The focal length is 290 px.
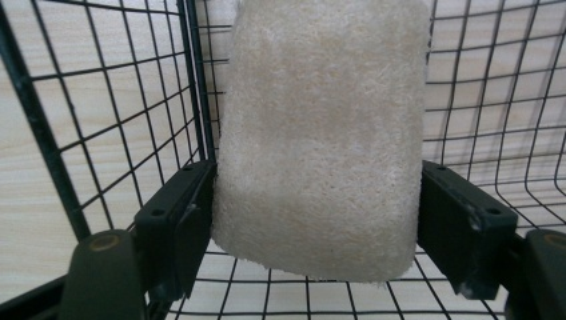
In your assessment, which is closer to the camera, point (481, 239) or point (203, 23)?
point (481, 239)

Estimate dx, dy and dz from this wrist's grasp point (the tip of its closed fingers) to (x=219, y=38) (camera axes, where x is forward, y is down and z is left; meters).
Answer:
(0.005, -0.058, 0.036)

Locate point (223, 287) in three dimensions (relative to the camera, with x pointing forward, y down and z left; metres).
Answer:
(0.178, 0.078, 0.037)

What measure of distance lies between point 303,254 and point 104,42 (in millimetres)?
122

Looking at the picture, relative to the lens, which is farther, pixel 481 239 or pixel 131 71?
pixel 131 71

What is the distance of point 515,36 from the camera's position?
0.116 metres

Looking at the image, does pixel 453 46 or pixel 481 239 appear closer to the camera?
pixel 481 239

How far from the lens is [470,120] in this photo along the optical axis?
13.0 cm

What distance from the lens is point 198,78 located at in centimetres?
12.3

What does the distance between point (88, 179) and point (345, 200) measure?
0.469 ft

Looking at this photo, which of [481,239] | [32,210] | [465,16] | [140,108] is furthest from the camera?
[32,210]

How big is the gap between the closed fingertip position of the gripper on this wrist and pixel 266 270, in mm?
84

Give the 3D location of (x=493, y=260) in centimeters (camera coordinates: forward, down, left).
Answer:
(6.7, 2.3, -4.9)

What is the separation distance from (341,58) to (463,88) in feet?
0.286

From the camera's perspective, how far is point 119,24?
0.121m

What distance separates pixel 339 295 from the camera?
0.176m

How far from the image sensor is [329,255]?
74 millimetres

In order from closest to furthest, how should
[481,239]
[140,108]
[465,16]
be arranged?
[481,239], [465,16], [140,108]

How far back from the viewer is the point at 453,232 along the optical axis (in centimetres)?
7.3

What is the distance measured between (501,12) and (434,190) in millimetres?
85

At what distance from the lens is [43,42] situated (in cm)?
12.5

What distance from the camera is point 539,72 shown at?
0.395 ft

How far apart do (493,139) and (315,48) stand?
11.2 centimetres

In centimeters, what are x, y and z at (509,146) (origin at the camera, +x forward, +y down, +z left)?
(13.3, -0.7, -10.5)

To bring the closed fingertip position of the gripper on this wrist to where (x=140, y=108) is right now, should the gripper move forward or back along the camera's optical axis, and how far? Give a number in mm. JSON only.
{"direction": "forward", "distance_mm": 22}

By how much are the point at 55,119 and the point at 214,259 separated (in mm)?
109

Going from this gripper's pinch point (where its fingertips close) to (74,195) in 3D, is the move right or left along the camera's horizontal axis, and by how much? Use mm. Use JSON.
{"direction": "left", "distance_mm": 52}
